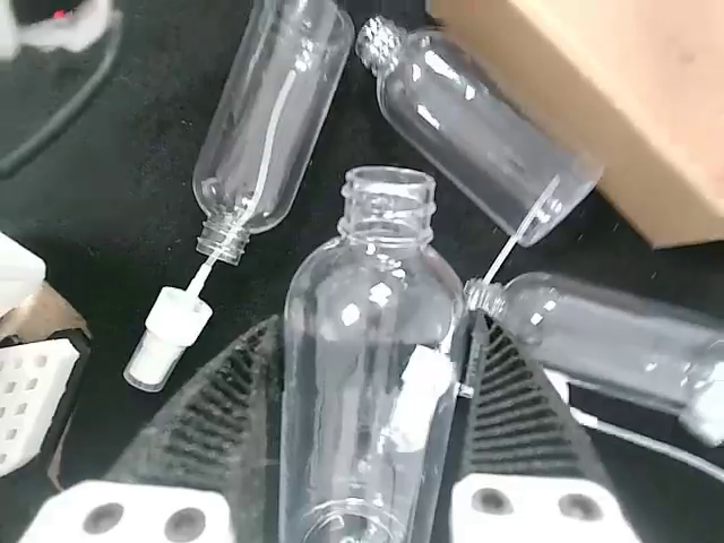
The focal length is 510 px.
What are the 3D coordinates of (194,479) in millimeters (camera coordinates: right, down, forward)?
(-27, 36, 86)

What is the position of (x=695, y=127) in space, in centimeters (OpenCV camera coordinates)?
(15.6, -6.3, 23.7)

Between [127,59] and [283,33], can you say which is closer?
[283,33]

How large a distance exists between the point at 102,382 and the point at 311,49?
17.2 cm

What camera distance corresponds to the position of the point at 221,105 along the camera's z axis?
0.703 feet

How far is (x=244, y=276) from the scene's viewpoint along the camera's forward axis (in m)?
0.23

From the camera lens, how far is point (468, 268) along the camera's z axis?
0.767ft

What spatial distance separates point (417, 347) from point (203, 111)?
0.580 feet

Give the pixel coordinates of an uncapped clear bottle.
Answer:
(363, 385)

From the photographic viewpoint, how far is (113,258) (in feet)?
0.78

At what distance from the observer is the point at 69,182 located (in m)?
0.24

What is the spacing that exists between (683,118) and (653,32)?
4.3 cm

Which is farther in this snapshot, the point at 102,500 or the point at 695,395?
the point at 695,395

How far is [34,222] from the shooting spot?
9.35 inches

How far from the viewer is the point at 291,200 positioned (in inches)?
8.89

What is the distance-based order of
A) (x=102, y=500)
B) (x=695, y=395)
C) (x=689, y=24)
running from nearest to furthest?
(x=102, y=500)
(x=695, y=395)
(x=689, y=24)

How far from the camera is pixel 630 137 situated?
18.8 centimetres

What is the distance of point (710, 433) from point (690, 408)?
15 mm
